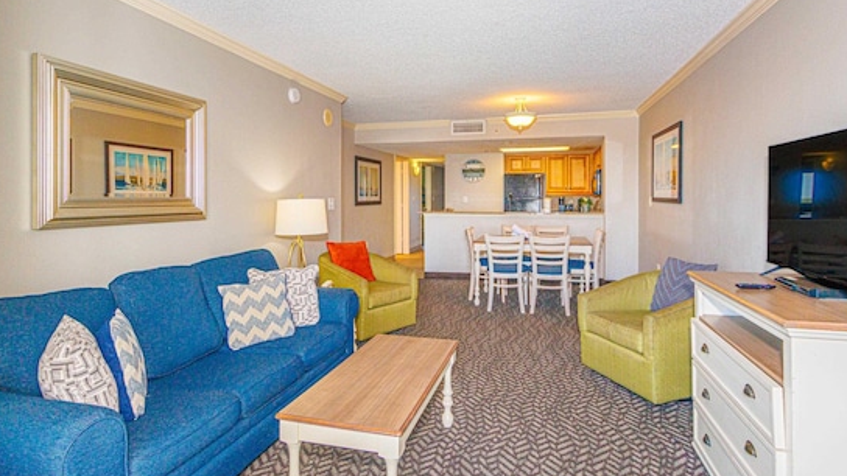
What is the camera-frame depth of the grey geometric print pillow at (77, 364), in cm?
153.6
